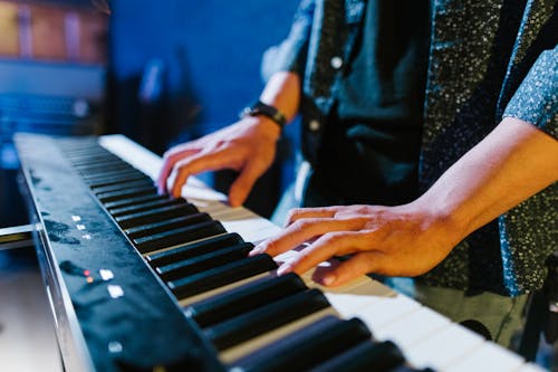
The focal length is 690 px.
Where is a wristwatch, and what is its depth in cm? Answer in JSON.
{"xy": [266, 113], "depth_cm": 86.9}
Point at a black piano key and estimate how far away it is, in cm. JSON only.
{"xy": [266, 318], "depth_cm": 46.7}
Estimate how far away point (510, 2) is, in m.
0.67
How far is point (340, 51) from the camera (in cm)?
87.5
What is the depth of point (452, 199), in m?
0.56
